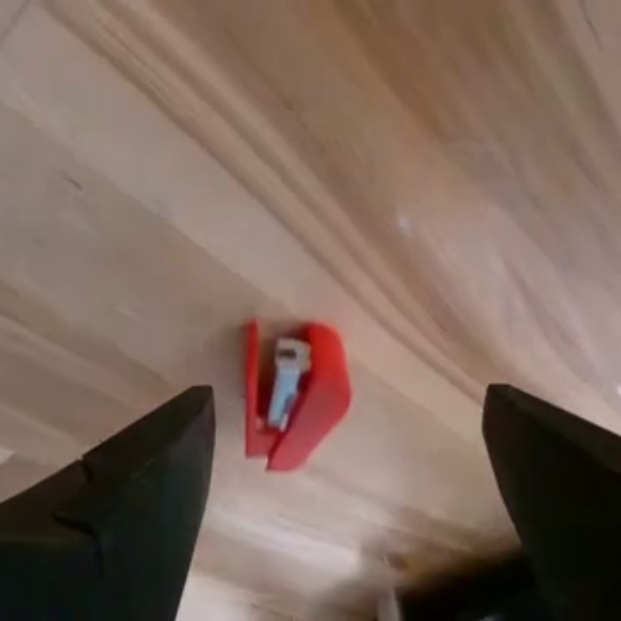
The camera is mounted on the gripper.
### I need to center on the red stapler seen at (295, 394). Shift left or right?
Left, that's it.

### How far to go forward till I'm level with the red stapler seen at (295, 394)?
Roughly 0.02 meters.

